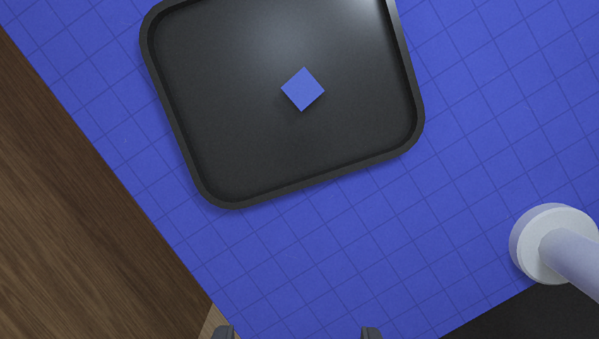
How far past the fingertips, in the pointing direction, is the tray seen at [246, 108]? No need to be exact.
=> ~30 cm
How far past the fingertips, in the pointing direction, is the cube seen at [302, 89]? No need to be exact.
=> ~28 cm
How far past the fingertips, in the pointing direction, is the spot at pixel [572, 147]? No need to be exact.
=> ~30 cm
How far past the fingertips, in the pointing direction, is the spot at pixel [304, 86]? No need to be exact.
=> ~28 cm
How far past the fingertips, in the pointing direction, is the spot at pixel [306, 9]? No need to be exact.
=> ~33 cm
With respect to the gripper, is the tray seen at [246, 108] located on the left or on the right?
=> left
